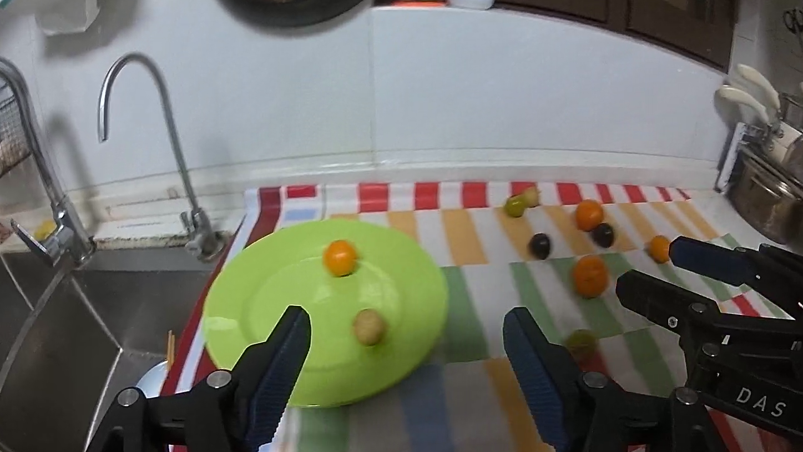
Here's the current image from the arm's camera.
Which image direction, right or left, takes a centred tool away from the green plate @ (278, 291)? right
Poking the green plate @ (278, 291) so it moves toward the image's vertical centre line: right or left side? left
